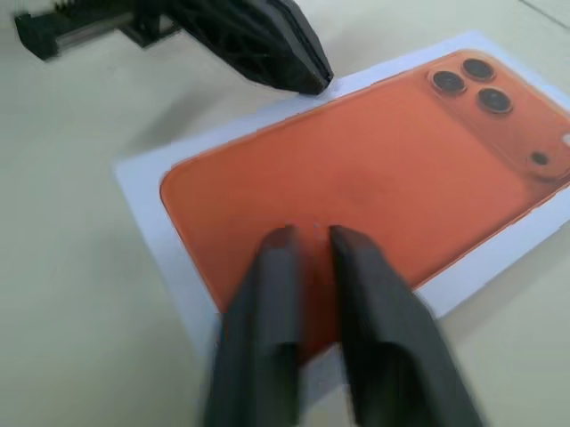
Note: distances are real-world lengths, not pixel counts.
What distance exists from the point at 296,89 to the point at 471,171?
75 millimetres

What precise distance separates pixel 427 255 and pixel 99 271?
10.8 cm

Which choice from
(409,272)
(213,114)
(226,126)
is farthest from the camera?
(213,114)

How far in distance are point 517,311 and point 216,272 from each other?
10.5cm

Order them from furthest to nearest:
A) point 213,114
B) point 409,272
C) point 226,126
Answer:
point 213,114 → point 226,126 → point 409,272

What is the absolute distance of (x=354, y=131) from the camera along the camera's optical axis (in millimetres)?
129

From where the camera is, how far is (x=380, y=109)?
0.14 m

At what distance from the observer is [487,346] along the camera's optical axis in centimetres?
11.5

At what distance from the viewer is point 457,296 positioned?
0.10 meters

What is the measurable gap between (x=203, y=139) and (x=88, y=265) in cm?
6.0

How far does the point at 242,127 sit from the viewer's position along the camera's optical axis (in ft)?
0.41

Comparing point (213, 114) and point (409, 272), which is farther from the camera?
point (213, 114)

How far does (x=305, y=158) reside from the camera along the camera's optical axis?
120 mm

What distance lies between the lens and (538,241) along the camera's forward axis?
117mm

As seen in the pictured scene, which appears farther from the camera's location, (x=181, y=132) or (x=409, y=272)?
(x=181, y=132)

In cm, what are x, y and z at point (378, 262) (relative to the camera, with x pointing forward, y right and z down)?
(7.2, 2.0, 1.0)

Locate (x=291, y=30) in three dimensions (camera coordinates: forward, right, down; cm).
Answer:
(13.0, 0.4, -6.8)

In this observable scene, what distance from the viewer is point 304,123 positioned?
132 millimetres

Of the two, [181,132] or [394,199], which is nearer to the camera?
[394,199]

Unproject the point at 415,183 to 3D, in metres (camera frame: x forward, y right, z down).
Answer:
(0.117, 0.045, -0.010)

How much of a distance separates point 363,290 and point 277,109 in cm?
9.1

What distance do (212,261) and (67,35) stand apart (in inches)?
3.85

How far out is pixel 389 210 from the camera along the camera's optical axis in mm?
110
